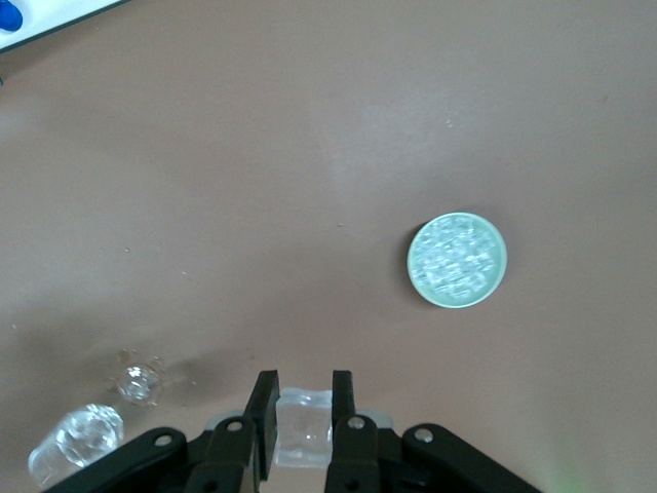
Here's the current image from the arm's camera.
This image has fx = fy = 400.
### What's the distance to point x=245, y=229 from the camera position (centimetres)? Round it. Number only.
60

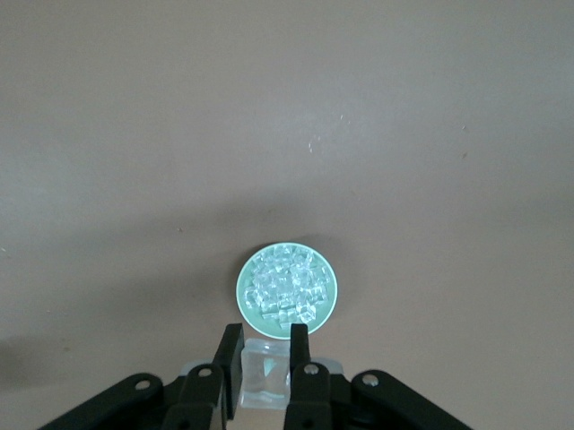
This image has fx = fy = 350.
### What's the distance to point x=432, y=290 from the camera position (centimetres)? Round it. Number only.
52

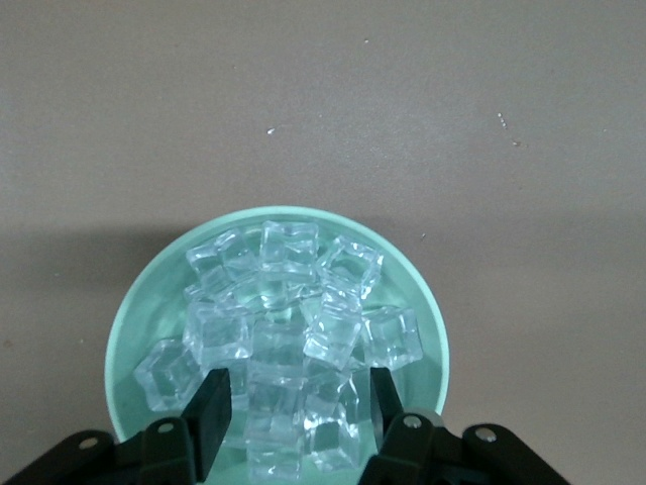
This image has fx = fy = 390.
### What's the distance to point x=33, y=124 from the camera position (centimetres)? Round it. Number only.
18

